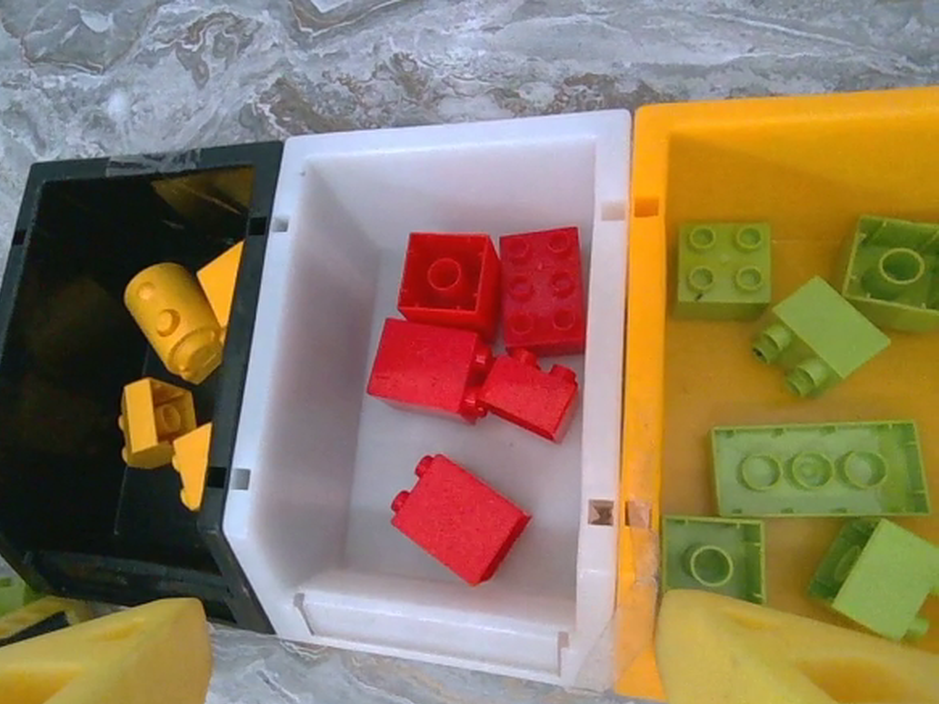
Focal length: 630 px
From the green brick seen at (x=815, y=337), is the gripper toward the left or right edge of the image?
Answer:
Left
Moving the red lego seen at (x=453, y=514) toward the green brick seen at (x=815, y=337): up or down, as seen in the picture?
Answer:
Up
Which way must the green brick seen at (x=815, y=337) move to reach the red lego seen at (x=453, y=514), left or right?
Answer:
Left
